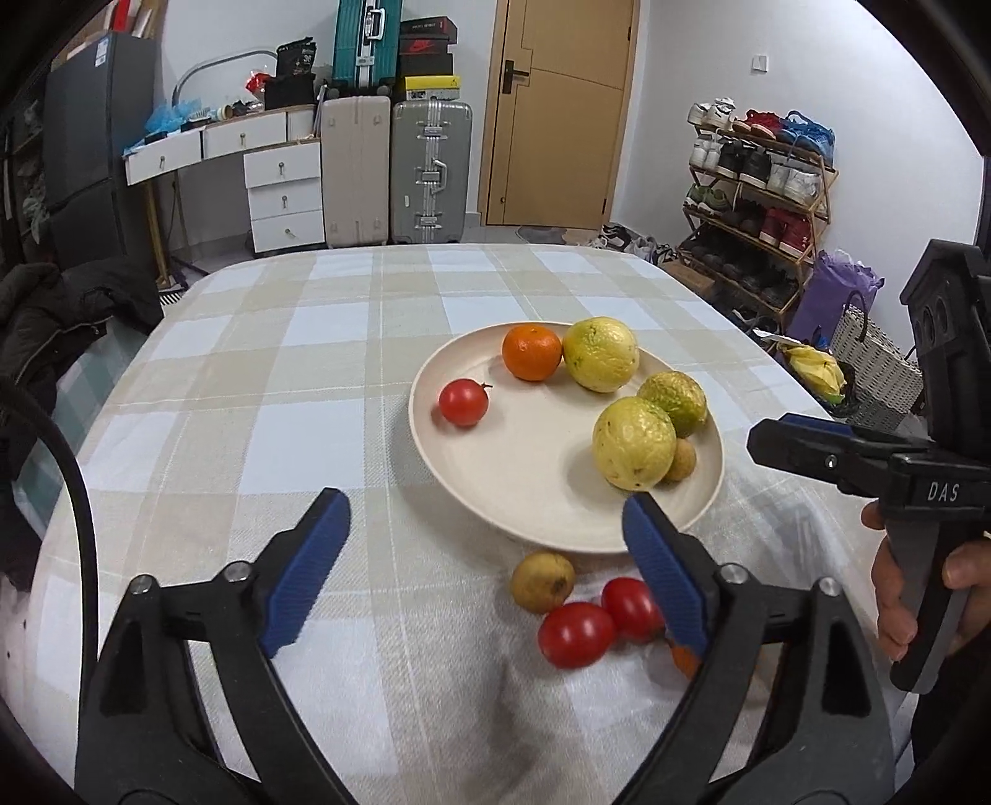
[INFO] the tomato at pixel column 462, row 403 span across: 3.5cm
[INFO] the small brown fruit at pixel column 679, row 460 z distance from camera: 23.4cm
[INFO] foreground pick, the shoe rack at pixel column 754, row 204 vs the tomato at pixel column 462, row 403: the tomato
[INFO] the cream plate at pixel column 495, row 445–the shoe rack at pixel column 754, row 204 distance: 211.3cm
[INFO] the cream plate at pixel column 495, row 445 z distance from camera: 26.4cm
